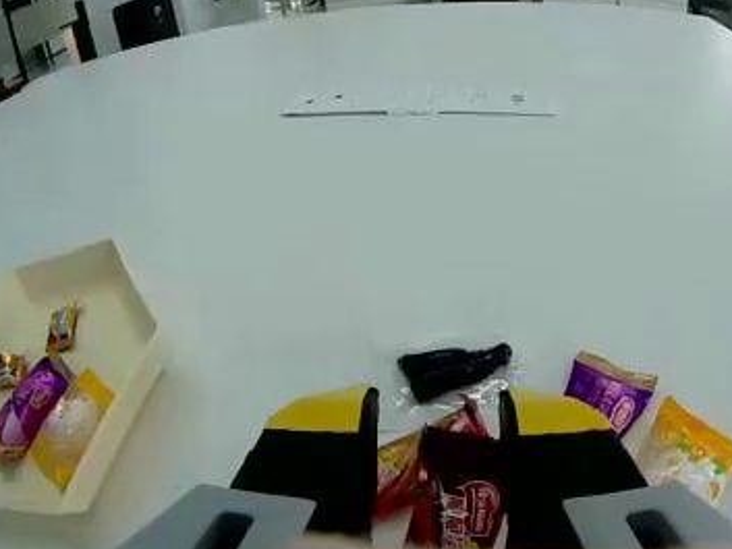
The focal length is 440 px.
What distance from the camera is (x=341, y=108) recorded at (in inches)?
17.43

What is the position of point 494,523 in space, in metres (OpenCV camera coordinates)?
(0.035, 0.079, 0.116)

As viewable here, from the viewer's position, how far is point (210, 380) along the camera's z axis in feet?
0.734

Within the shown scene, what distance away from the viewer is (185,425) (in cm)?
20.5

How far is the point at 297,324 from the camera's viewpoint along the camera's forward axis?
0.243 metres

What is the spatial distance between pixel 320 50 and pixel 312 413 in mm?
677

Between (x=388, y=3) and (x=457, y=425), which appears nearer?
(x=457, y=425)

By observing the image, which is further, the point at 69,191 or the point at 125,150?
the point at 125,150

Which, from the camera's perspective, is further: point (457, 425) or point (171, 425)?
point (171, 425)

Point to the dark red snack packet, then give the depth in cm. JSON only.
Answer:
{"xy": [459, 506], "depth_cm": 12.2}

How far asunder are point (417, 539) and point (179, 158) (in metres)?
0.428

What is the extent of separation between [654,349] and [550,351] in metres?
0.054

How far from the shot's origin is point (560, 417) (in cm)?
8.9

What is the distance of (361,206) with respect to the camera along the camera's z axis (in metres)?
0.312

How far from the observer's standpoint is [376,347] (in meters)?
0.223

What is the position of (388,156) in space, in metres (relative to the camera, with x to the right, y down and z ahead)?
(0.018, -0.099, 0.358)

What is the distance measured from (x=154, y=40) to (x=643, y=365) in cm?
296.6

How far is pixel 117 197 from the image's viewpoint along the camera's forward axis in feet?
1.292
